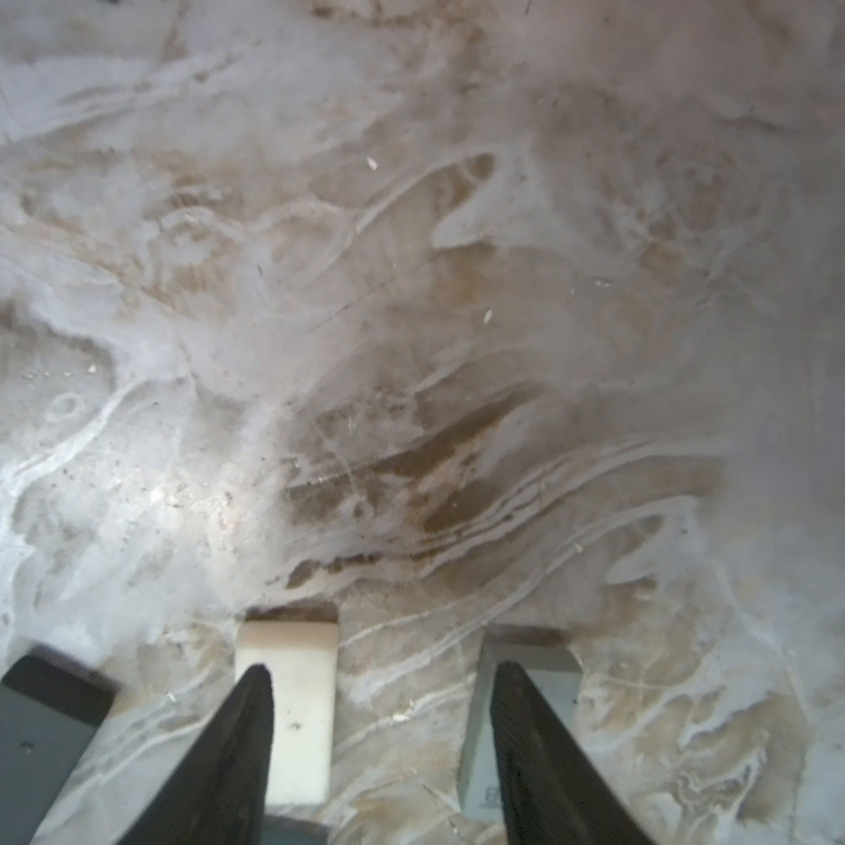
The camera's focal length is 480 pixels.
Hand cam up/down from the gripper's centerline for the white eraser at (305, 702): down
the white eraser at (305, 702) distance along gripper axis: 1.4 centimeters
